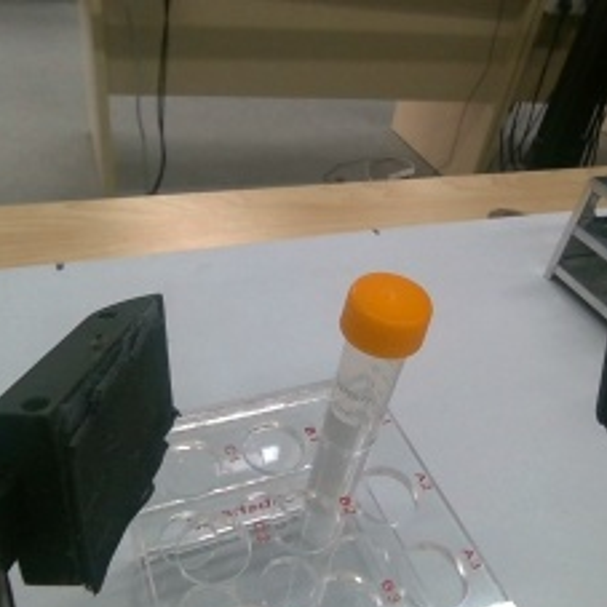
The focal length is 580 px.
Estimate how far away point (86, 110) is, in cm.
209.6
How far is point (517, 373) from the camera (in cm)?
31.0
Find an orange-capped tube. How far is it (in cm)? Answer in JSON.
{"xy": [386, 314], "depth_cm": 13.5}
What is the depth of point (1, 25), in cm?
267.0
